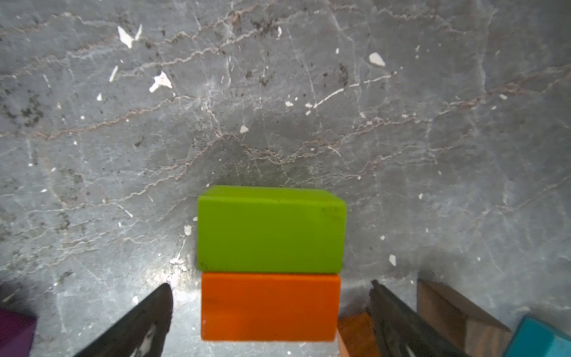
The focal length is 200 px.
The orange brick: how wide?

0.028 m

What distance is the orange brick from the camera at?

0.084 m

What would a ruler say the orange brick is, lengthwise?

0.058 m

